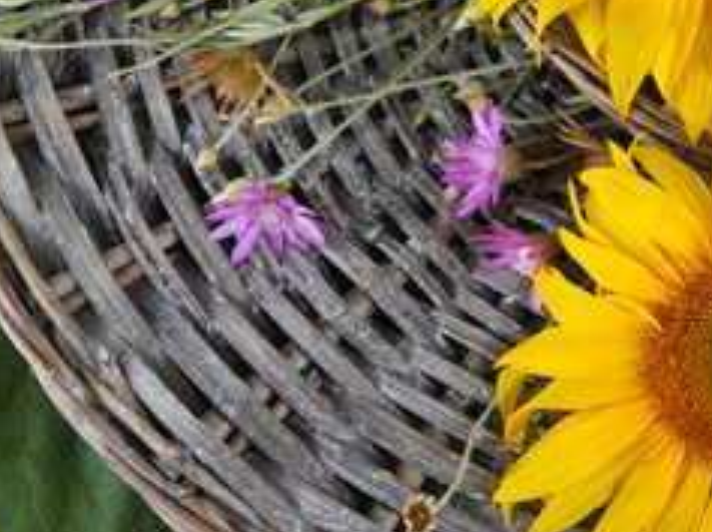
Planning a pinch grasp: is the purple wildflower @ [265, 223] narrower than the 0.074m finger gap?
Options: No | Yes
Yes
